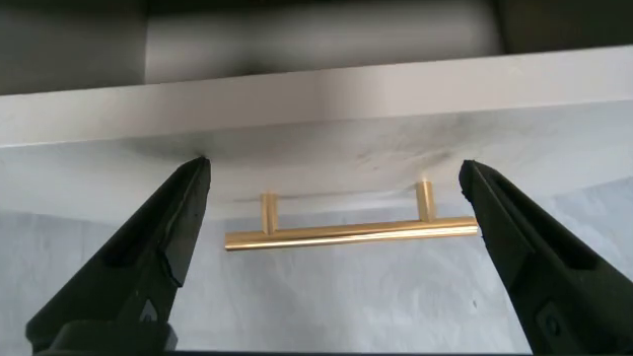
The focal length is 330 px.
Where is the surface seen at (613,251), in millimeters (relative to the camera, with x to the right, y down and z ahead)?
(522, 129, 581)

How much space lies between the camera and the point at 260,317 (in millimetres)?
589

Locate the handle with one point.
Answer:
[350, 234]

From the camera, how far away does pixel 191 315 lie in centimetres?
59.6

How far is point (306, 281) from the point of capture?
0.599 m

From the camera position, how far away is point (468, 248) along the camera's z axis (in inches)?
23.48

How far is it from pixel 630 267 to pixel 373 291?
445 mm

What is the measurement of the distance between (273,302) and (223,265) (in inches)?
4.56

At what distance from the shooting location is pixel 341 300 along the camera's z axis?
1.928 ft

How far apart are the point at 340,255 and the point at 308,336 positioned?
15.1 cm

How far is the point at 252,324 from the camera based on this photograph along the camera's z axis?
58.8cm

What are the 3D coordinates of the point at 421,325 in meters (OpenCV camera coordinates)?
(0.182, 0.255, 0.573)

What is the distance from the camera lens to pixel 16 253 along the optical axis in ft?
2.142

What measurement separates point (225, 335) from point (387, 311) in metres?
0.290

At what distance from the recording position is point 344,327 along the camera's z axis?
0.578 metres
